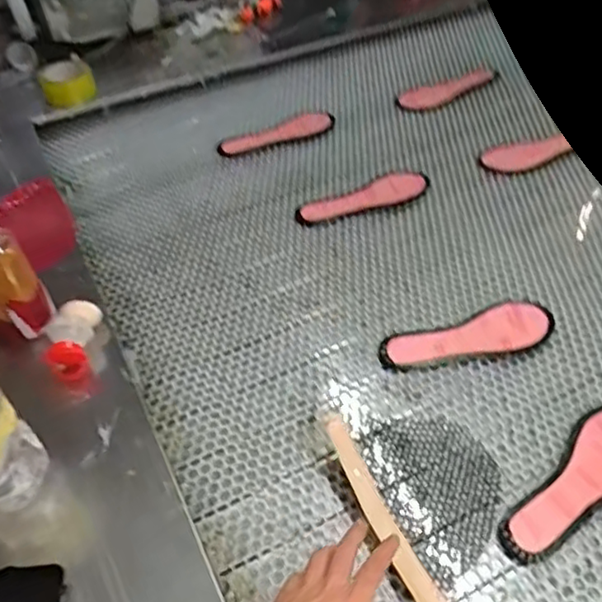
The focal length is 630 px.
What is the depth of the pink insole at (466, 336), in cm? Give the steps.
Opposite edges: (379, 353), (553, 318)
Physical size ≈ 23.1 cm
Size in pixels = sqrt((553 - 379)^2 + (353 - 318)^2) = 177 px
Depth = focal length * physical size / size in pixels = 630 * 23.1 / 177 = 82.2 cm
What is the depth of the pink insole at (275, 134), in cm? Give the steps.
Opposite edges: (220, 154), (333, 116)
Physical size ≈ 22.5 cm
Size in pixels = sqrt((333 - 220)^2 + (154 - 116)^2) = 119 px
Depth = focal length * physical size / size in pixels = 630 * 22.5 / 119 = 119.1 cm
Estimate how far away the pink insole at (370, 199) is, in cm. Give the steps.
Opposite edges: (295, 214), (428, 180)
Physical size ≈ 22.9 cm
Size in pixels = sqrt((428 - 295)^2 + (214 - 180)^2) = 137 px
Depth = focal length * physical size / size in pixels = 630 * 22.9 / 137 = 105.3 cm
